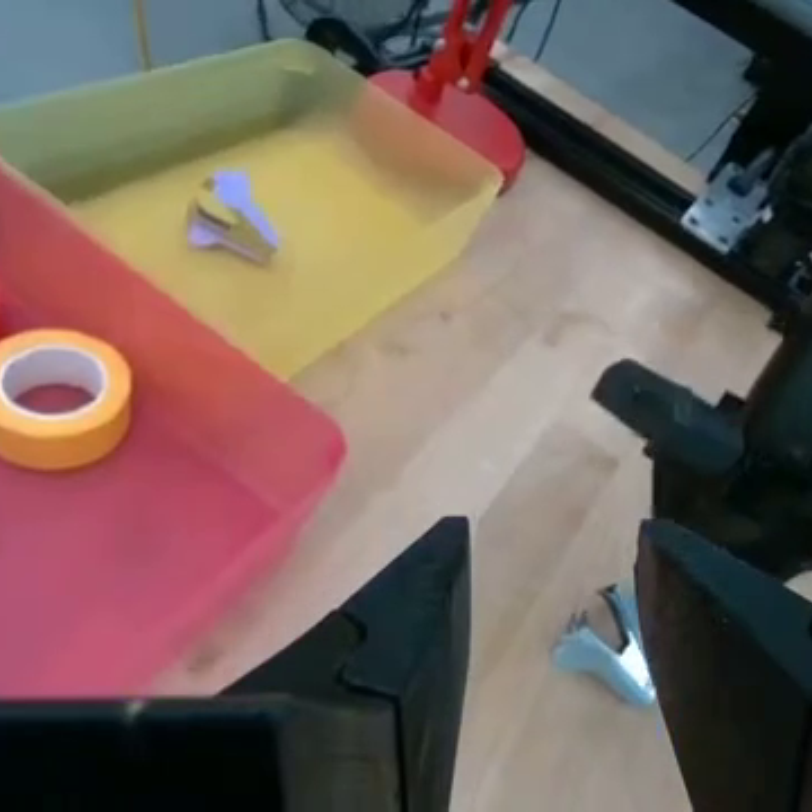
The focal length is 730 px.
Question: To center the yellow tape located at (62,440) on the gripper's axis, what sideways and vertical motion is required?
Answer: Left: 18.7 centimetres; down: 6.0 centimetres.

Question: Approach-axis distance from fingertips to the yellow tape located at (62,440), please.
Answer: Around 18.6 centimetres.

